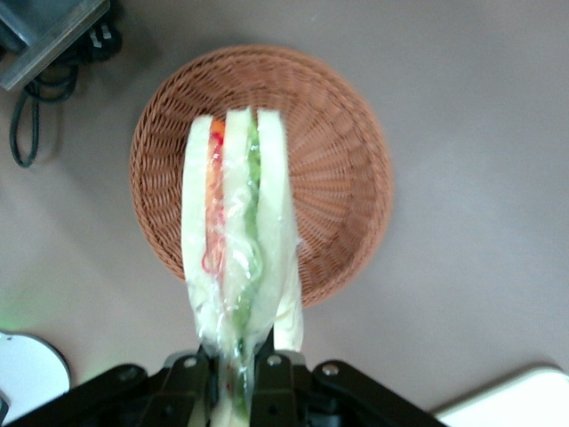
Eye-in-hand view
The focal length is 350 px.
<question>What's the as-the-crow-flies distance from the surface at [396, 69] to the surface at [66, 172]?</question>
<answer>43.9 centimetres.</answer>
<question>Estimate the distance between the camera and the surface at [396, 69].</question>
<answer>36.8 centimetres.</answer>
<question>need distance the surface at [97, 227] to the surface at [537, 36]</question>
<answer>56.6 centimetres.</answer>
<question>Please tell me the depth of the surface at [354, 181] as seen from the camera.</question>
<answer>39.4 centimetres.</answer>
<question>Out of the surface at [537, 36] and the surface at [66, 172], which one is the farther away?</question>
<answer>The surface at [66, 172].</answer>
